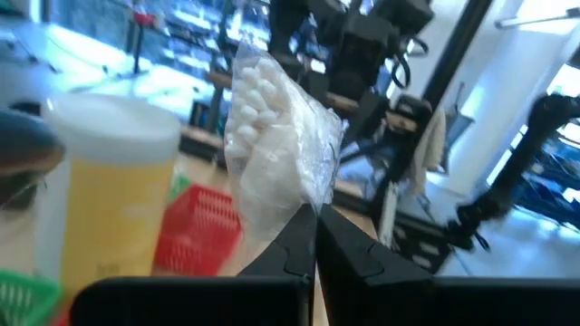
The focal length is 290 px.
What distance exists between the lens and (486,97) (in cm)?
375.0

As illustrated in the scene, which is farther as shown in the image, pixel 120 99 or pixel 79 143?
pixel 120 99

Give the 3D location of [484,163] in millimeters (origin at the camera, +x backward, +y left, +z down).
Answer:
(-3935, -2602, -32)

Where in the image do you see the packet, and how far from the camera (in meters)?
(272, 136), 0.112 meters

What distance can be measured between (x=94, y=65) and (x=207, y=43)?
1.53m

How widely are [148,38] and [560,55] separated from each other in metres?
5.26

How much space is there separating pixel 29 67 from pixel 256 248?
14.743ft

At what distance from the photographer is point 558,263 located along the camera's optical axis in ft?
10.68

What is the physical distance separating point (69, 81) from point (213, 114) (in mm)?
2319

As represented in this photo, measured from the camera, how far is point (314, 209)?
0.329 ft

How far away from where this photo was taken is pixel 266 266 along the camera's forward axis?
6.2cm

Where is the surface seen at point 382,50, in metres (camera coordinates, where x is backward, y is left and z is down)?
(-0.297, -0.093, -0.118)

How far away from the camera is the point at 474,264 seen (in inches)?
100.79

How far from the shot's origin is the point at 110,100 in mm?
273

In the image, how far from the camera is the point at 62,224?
0.24 m

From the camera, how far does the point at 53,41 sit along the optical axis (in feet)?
13.09

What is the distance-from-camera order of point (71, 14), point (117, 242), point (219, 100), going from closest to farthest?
point (117, 242) < point (219, 100) < point (71, 14)

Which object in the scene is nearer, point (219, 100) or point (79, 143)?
point (79, 143)
